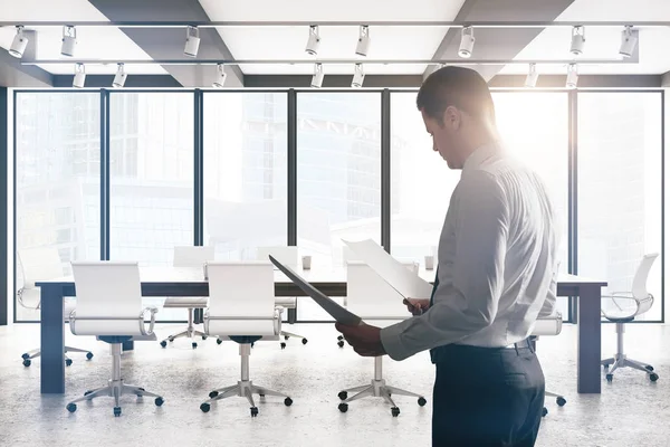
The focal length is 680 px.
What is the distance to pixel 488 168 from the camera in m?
1.40

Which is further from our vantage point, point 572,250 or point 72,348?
point 572,250

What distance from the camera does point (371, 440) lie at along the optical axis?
402 centimetres

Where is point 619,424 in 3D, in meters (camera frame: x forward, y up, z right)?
(4.35, -1.28, 1.81)

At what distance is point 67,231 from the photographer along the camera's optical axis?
8453 millimetres

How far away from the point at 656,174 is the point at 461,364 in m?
7.92

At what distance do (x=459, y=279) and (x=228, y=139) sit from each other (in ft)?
24.3

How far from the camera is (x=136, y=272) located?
4492 millimetres

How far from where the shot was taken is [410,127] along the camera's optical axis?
849 centimetres

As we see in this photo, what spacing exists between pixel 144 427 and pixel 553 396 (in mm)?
2773

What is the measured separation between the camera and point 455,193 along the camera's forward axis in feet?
4.62

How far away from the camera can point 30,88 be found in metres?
8.38

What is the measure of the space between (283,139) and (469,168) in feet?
23.3

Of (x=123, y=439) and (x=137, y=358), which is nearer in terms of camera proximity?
(x=123, y=439)

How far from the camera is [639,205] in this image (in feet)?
27.7

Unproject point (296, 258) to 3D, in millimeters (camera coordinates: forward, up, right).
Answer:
(6824, -351, -384)

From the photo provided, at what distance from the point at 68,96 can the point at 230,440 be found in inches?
234

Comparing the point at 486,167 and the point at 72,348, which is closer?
the point at 486,167

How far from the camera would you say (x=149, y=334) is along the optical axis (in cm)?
469

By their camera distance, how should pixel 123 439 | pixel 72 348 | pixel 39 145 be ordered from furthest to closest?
pixel 39 145 → pixel 72 348 → pixel 123 439

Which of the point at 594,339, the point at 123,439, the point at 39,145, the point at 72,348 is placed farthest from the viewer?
the point at 39,145

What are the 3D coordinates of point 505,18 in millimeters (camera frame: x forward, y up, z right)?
(5109, 1531, 1273)

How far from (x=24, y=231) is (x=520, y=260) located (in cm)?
812
